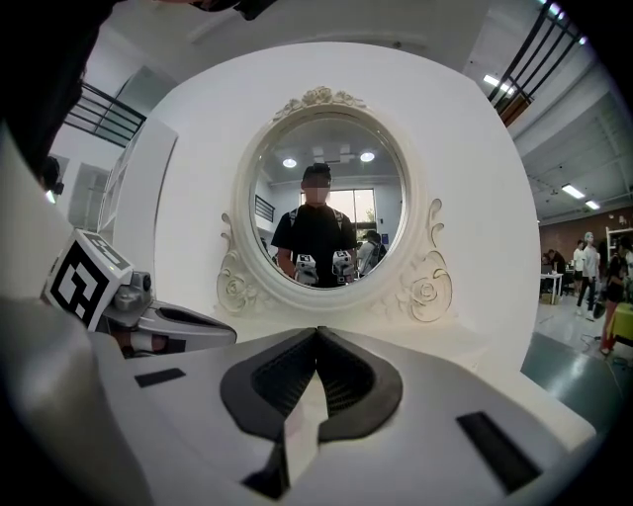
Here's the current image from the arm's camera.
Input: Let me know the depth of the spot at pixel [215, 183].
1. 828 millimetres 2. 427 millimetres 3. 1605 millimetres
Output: 2
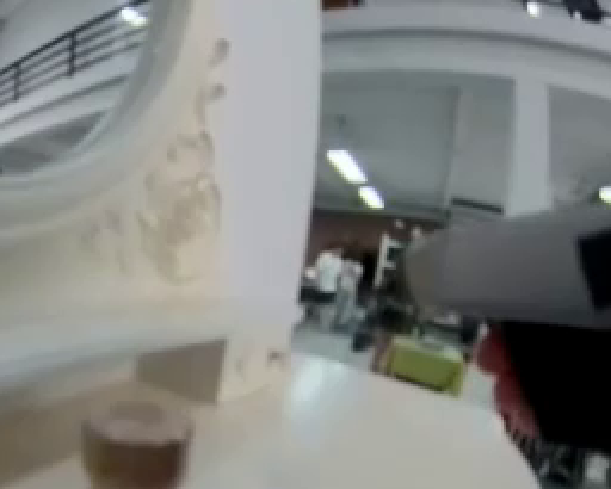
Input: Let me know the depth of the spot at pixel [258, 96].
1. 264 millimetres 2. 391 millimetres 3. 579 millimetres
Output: 3
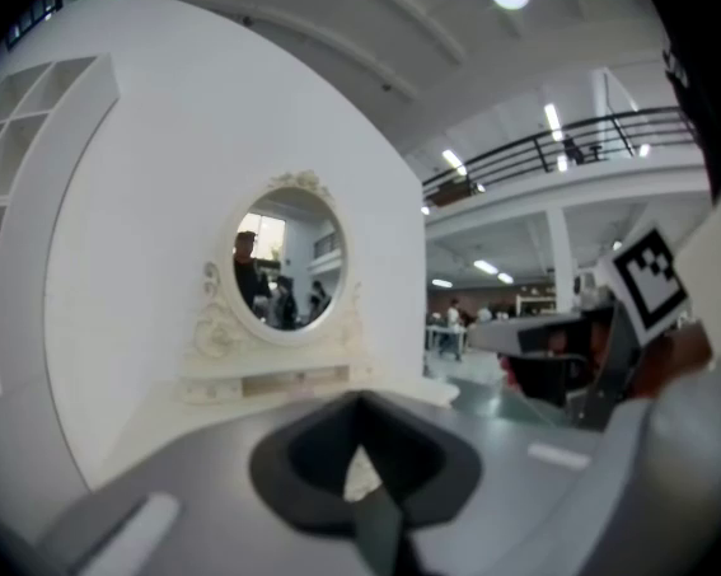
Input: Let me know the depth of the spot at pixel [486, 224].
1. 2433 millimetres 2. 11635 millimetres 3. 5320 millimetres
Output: 1
